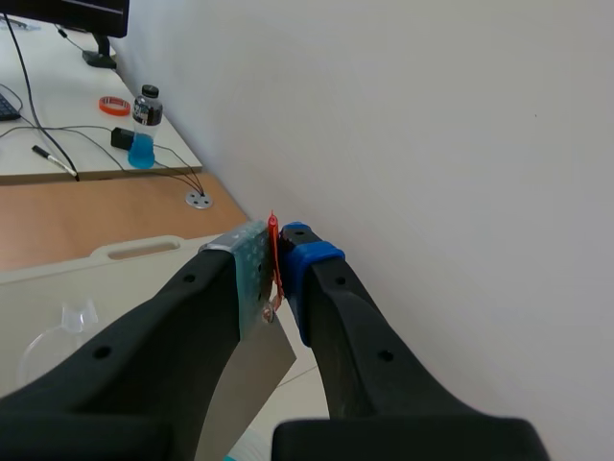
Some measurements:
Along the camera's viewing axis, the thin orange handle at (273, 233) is 4.9 inches out.
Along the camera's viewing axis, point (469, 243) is 23.9 inches out.
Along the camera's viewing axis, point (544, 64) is 19.2 inches out.
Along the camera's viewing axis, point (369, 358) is 2.5 inches out.
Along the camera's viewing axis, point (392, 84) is 25.7 inches out.
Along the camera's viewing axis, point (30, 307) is 16.6 inches out.
